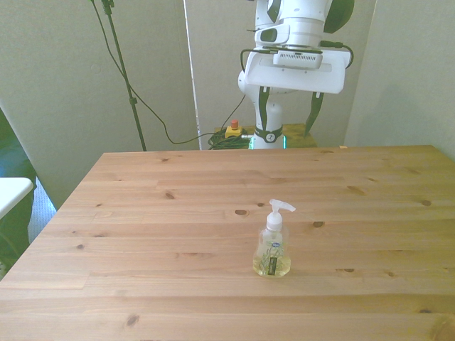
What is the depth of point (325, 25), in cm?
60.2
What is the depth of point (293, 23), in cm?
50.9
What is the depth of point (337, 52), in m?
0.532
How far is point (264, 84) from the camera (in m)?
0.575
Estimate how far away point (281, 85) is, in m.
0.569
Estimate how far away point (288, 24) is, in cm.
51.4
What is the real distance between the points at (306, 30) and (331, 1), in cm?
12.6
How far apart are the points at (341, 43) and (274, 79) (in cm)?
14.1
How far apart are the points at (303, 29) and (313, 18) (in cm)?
2.5
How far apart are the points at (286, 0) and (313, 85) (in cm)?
16.3
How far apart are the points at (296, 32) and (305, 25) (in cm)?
1.9
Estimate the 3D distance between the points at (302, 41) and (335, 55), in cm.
7.4
